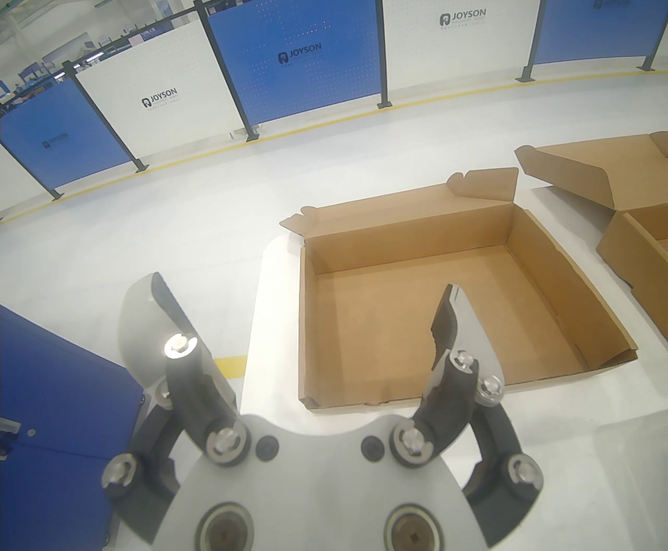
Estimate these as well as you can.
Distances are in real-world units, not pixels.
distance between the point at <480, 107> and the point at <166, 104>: 320 cm.
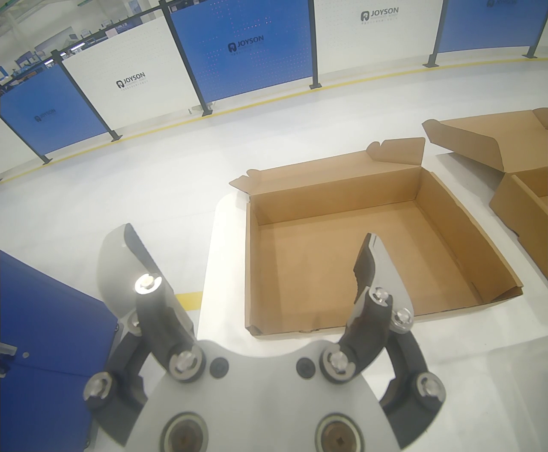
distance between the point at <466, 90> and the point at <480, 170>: 263 cm.
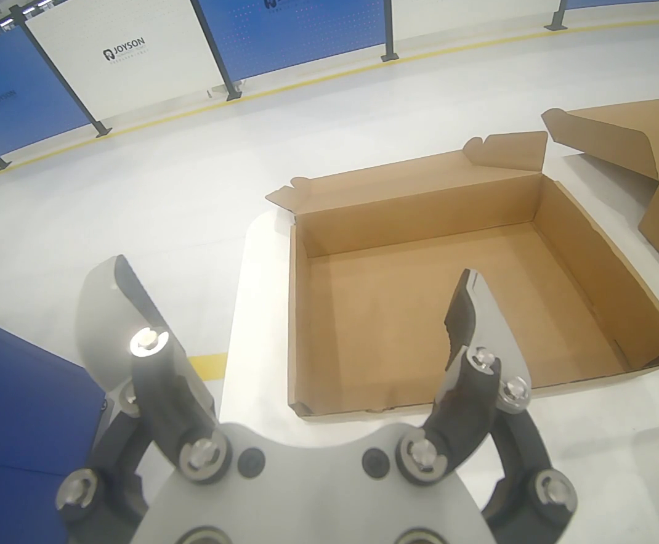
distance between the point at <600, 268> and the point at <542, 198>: 11 cm.
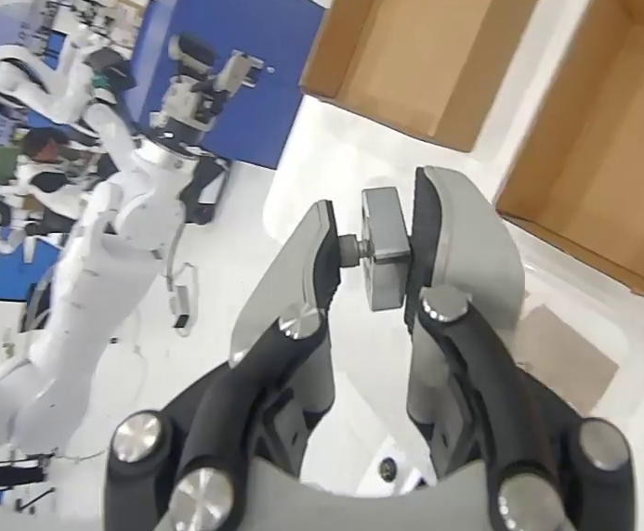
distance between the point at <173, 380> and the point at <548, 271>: 278 cm.
